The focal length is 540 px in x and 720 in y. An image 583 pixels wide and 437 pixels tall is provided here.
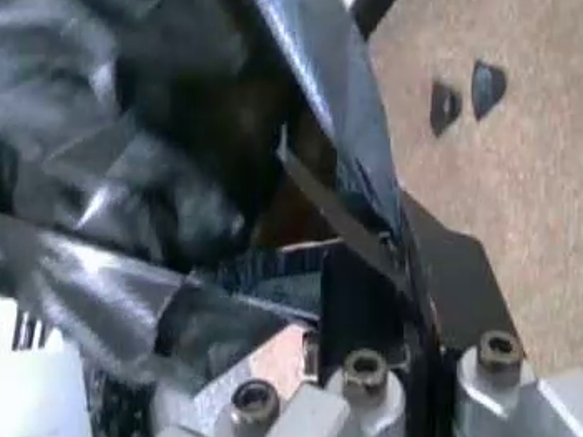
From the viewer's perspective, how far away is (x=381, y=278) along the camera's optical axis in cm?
11.4

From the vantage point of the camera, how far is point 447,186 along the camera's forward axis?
0.60m

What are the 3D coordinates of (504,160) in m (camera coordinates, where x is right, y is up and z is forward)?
(0.223, 0.046, 0.547)

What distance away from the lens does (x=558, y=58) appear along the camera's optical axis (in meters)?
0.50

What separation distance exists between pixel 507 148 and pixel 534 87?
5.3cm

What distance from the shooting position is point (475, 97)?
0.57 metres

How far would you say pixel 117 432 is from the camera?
113.9 cm

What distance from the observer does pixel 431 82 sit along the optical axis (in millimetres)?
630

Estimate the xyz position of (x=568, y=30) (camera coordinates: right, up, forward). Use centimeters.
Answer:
(26.6, 13.5, 49.4)

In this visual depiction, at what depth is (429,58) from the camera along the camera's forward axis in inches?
24.87

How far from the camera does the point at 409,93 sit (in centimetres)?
65.7

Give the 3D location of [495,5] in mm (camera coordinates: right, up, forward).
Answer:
(220, 171, 560)

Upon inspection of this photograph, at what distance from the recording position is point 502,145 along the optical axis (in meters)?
0.55
